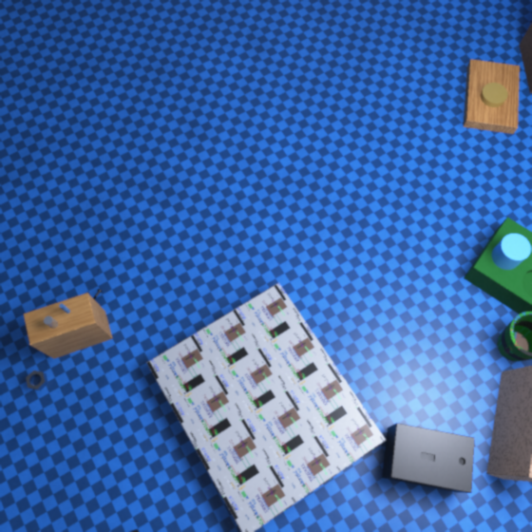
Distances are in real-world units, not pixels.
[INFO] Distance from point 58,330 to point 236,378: 0.191 m
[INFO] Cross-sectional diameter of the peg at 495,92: 0.033 m
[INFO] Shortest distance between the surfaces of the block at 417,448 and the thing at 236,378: 0.005 m
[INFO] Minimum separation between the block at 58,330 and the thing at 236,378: 0.058 m
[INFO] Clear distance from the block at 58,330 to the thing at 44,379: 0.018 m
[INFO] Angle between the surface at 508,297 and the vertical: 0°
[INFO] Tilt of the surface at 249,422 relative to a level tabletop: 0°
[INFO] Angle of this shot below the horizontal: 69°
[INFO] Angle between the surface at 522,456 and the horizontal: 78°
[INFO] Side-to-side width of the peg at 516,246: 0.032 m
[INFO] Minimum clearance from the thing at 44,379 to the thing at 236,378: 0.116 m
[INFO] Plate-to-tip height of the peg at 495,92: 0.008 m
